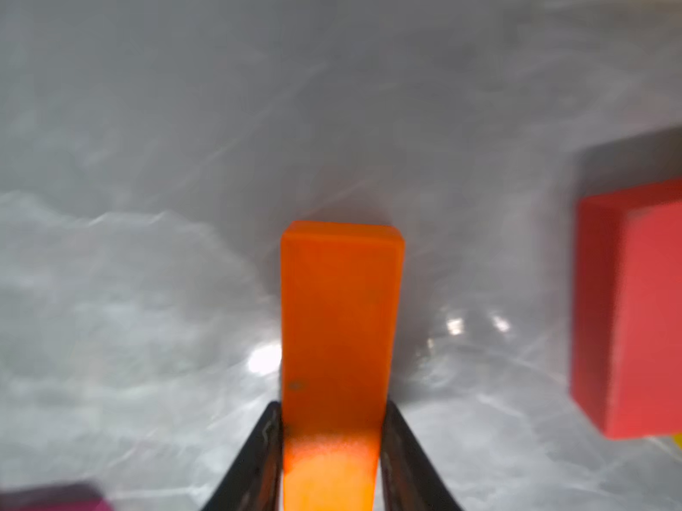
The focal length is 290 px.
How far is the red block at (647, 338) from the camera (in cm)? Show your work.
True size ≈ 6.2 cm
Endpoints: (647, 185), (647, 435)
Size in the image = 435 - 185 = 250 px
Depth = focal length · true size / size in the image = 290 · 6.2 / 250 = 7.2 cm
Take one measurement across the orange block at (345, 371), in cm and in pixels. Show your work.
True size ≈ 2.9 cm
Endpoints: (282, 368), (389, 374)
Size in the image = √((389 - 282)² + (374 - 368)²) = 107 px
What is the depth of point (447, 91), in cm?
7.1
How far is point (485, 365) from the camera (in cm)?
9.2
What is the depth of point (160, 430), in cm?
11.0
